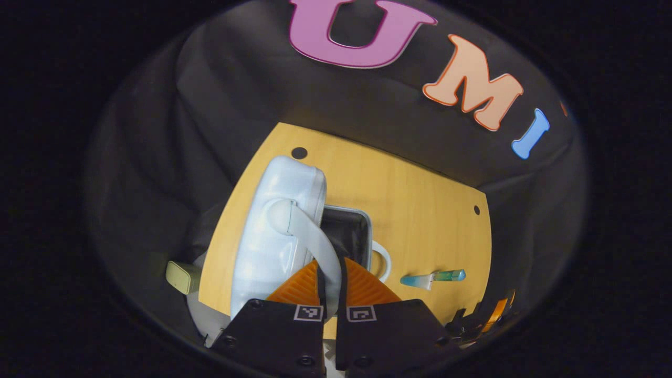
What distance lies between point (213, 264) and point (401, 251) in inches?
15.15

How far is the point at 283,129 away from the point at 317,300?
0.44 meters

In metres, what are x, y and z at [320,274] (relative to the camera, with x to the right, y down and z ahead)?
(-0.011, 0.068, 0.109)

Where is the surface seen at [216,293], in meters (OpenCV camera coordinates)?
(-0.224, 0.215, 0.198)

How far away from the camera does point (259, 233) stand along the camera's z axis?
0.447 feet

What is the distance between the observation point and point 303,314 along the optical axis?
6.1 cm

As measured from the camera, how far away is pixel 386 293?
0.09 meters

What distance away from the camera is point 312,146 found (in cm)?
39.8

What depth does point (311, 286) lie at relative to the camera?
0.10 m

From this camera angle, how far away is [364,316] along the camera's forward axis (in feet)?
0.20

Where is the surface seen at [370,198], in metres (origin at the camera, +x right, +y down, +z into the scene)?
(0.077, 0.015, 0.365)

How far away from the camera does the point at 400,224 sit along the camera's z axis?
0.35m

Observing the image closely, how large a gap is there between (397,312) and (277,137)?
0.44 m

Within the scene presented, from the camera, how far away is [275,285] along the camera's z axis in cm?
11.7

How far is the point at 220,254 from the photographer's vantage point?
23.9cm
